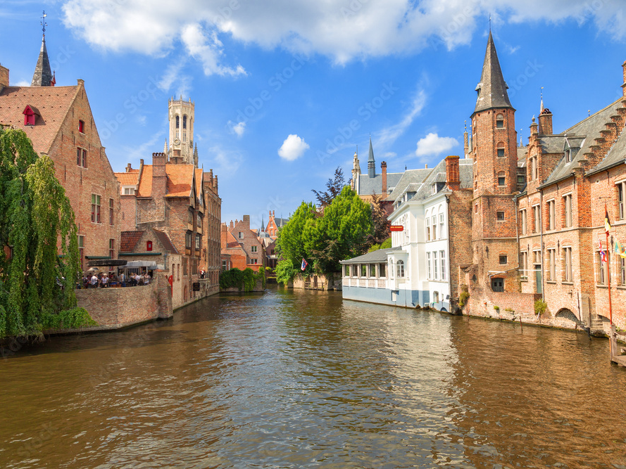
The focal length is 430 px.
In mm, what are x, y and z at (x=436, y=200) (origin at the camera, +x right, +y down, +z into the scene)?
(9749, -2725, 33891)

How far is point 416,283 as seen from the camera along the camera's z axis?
35909mm

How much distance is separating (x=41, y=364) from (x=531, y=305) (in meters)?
25.2

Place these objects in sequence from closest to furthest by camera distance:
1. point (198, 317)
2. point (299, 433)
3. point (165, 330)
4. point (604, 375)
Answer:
point (299, 433), point (604, 375), point (165, 330), point (198, 317)

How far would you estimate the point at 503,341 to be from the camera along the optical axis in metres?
20.9

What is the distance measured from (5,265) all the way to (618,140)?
97.4 ft

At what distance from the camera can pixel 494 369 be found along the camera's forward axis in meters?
15.9

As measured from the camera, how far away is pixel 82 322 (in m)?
20.5

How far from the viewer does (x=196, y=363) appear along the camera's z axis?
17260 millimetres

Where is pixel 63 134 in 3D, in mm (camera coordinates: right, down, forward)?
(-15977, -6400, 27155)

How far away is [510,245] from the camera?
29.6m

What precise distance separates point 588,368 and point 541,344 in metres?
4.47

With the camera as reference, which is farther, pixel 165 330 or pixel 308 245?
pixel 308 245

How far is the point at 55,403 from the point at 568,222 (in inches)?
985

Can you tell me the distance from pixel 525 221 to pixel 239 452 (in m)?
25.6

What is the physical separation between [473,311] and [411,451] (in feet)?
70.9

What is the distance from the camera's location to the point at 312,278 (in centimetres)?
6372

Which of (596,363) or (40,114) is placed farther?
(40,114)

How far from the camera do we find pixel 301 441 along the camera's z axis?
33.6ft

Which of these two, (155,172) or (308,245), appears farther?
(308,245)

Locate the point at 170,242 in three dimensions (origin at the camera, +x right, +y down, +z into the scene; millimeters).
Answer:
(-12463, 687, 37209)

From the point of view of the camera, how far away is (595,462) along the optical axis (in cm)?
895

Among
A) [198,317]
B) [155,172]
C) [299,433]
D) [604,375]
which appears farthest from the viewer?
[155,172]
